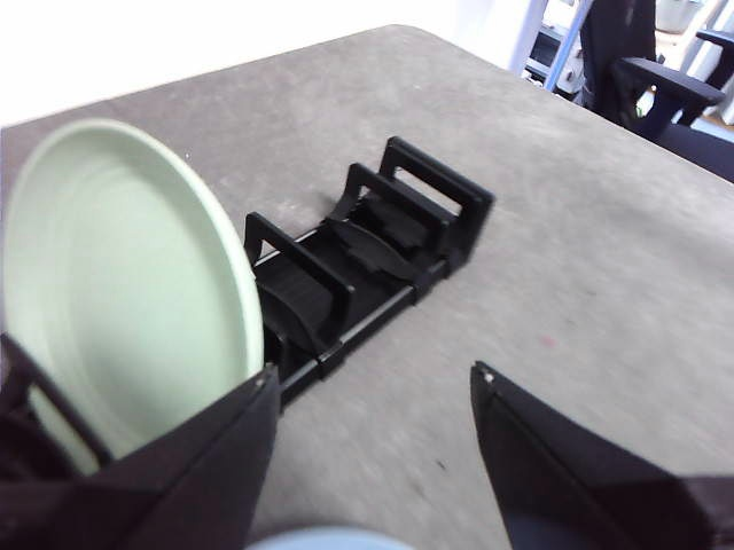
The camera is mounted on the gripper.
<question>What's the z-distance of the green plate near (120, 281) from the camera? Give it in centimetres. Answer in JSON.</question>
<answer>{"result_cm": 28.2}</answer>
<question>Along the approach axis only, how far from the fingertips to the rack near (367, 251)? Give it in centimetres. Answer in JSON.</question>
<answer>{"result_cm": 33.5}</answer>
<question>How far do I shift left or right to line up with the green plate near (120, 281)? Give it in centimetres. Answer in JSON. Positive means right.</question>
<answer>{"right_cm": -13.8}</answer>
